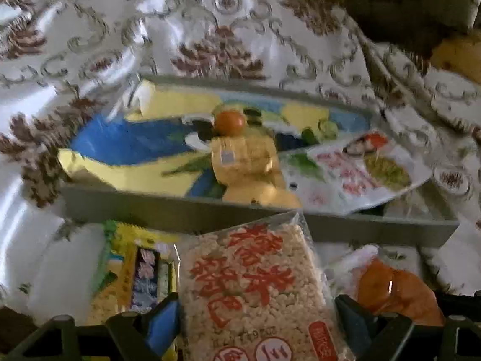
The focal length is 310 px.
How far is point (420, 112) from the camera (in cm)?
52.0
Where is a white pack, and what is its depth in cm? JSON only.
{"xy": [356, 177], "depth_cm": 28.2}
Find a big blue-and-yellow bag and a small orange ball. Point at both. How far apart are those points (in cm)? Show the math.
Big blue-and-yellow bag: pixel (130, 147), depth ≈ 28.6 cm
Small orange ball: pixel (229, 122), depth ≈ 32.6 cm
Gap across the image ≈ 10.2 cm
Depth gap = 32.6 − 28.6 = 4.0 cm
Straight-line distance = √(gap across the image² + depth gap²) = √(10.2² + 4.0²) = 11.0 cm
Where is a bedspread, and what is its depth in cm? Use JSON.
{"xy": [25, 72], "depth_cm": 29.3}
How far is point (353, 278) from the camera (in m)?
0.200
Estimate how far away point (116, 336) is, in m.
0.083
